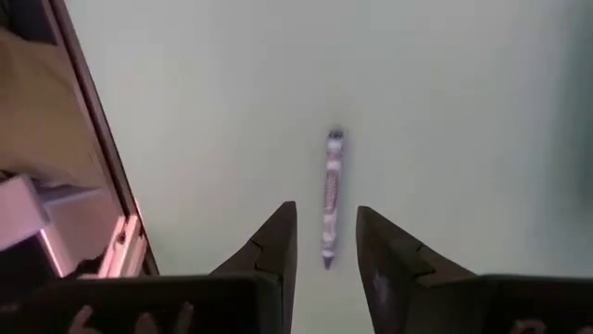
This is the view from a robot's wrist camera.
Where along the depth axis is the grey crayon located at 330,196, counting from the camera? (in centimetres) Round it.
Maybe 19 centimetres.
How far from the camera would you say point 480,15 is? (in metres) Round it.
Its depth is about 0.14 metres.
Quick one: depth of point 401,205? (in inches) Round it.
About 7 inches.
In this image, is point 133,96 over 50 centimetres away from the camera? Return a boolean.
False
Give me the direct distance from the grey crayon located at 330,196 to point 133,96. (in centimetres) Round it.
Approximately 15 centimetres.
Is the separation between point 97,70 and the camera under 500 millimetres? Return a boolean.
True
